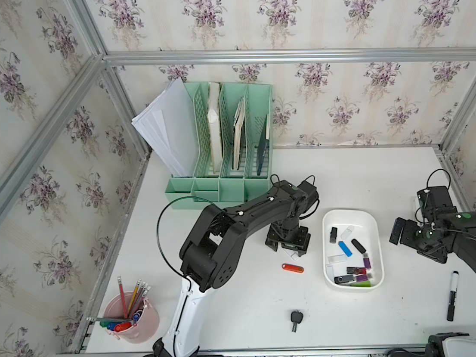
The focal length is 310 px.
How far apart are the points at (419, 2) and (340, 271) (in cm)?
79.5
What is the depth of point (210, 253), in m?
0.555
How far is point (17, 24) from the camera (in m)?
0.677
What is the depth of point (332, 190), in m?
1.105
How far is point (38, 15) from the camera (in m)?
0.733
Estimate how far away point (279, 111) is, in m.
1.164
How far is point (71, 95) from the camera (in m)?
0.802
